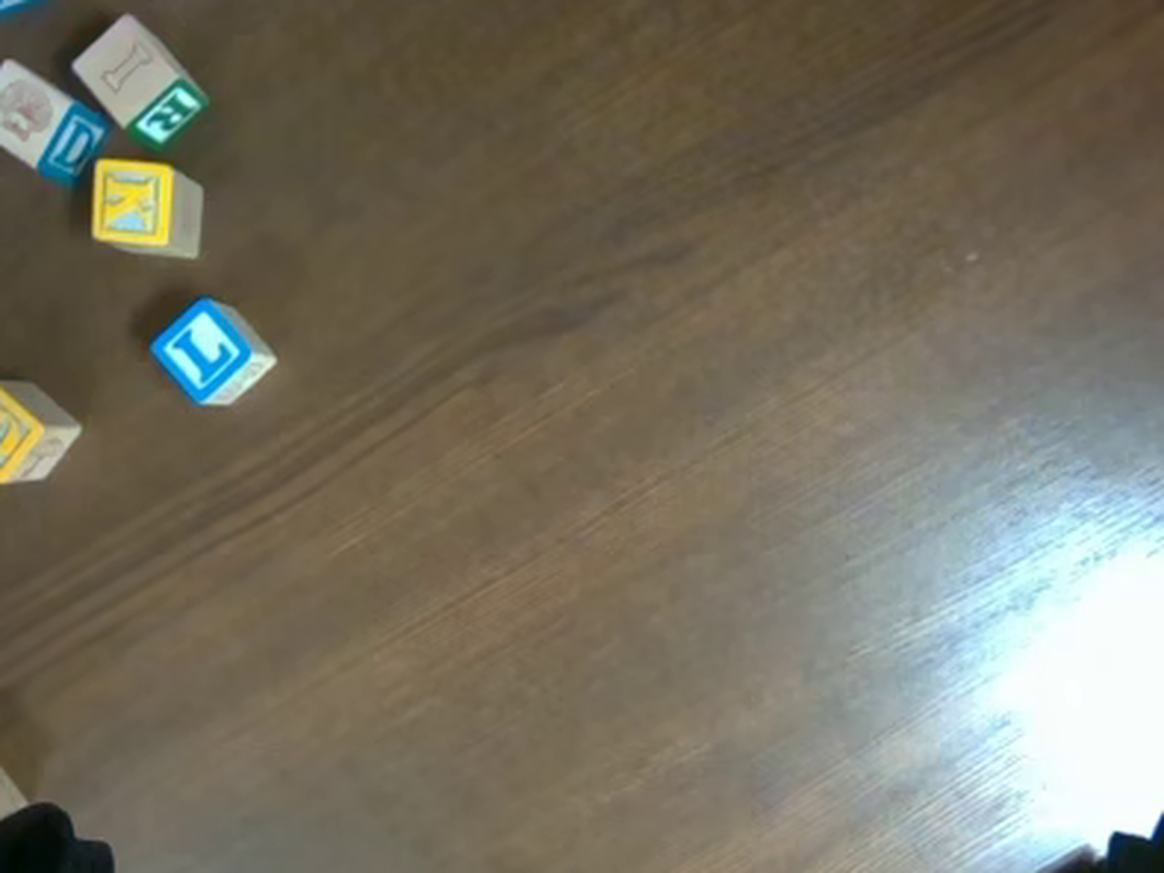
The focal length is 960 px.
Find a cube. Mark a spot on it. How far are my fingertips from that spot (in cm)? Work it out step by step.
Where the fingertips would meet: pixel (552, 868), depth ≈ 9.5 cm
Cube: pixel (145, 92), depth ≈ 37.2 cm
Ahead = object depth - fingertip depth = 37.2 - 9.5 = 27.7 cm
Right of the fingertips ≈ -16.0 cm
Down from the fingertips ≈ -20.1 cm
Total distance = √(ahead² + right² + down²) = √(27.7² + (-16.0)² + (-20.1)²) = 37.8 cm
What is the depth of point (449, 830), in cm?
42.4
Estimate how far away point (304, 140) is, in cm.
40.0
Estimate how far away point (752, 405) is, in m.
0.403
